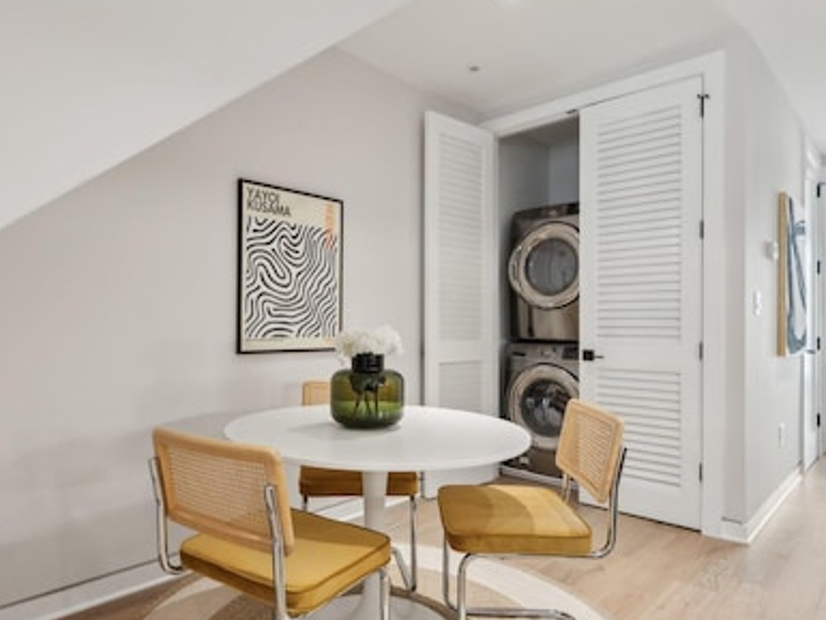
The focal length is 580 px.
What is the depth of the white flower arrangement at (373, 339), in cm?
178.2
